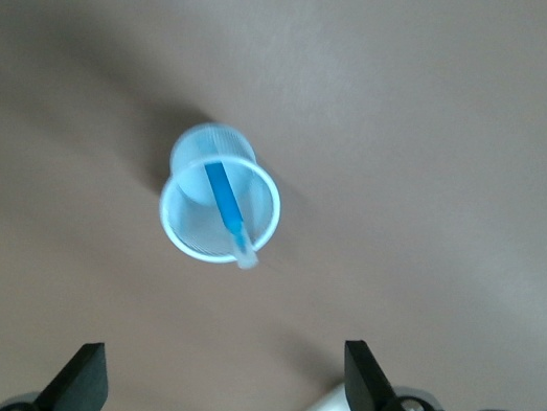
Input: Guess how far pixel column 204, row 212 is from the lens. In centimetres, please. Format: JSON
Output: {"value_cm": 37.6}
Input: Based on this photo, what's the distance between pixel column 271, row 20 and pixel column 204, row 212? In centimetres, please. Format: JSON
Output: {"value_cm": 17.8}
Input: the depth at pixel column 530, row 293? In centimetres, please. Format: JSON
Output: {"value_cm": 52.2}
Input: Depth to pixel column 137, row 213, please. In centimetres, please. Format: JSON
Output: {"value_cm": 39.2}
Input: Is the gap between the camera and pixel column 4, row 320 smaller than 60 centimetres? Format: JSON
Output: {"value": true}
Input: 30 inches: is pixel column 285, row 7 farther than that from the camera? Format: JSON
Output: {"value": false}
